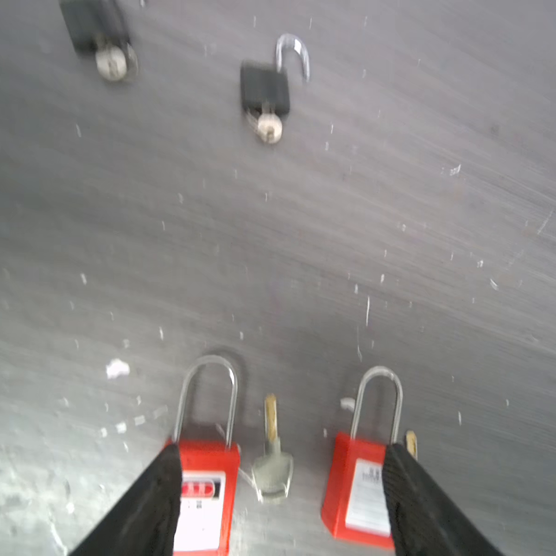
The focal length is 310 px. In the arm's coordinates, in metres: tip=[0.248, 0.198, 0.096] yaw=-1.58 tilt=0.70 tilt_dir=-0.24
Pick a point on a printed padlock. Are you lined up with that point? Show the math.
Printed padlock: pixel (211, 460)
Where the gripper would land if lowered vertically: (252, 408)
Gap right in the picture ≈ -0.022 m
Gap up in the picture ≈ -0.018 m
Picture right, in the arm's axes = (cos(yaw), sin(yaw)) = (cos(-1.58), sin(-1.58)) = (-0.009, -1.000)
Picture up, in the arm's axes = (-sin(yaw), cos(yaw)) = (1.000, -0.009)
Move = gap right × picture right + gap up × picture up = -0.022 × (-0.009, -1.000) + (-0.018) × (1.000, -0.009) = (-0.018, 0.022) m
New position = tip + move = (0.248, 0.198) + (-0.018, 0.022) = (0.230, 0.220) m
Length of the move = √((-0.018)² + 0.022²) = 0.028 m
Lined up (within 0.02 m)? 0.028 ≥ 0.02, so no
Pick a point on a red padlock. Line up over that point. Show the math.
Red padlock: pixel (353, 510)
Where the gripper would land if lowered vertically: (252, 408)
Gap right in the picture ≈ 0.053 m
Gap up in the picture ≈ -0.048 m
Picture right, in the arm's axes = (cos(yaw), sin(yaw)) = (cos(-1.58), sin(-1.58)) = (-0.009, -1.000)
Picture up, in the arm's axes = (-sin(yaw), cos(yaw)) = (1.000, -0.009)
Move = gap right × picture right + gap up × picture up = 0.053 × (-0.009, -1.000) + (-0.048) × (1.000, -0.009) = (-0.048, -0.053) m
New position = tip + move = (0.248, 0.198) + (-0.048, -0.053) = (0.200, 0.145) m
Length of the move = √((-0.048)² + (-0.053)²) = 0.072 m
Lined up already (within 0.02 m)? 0.072 ≥ 0.02, so no
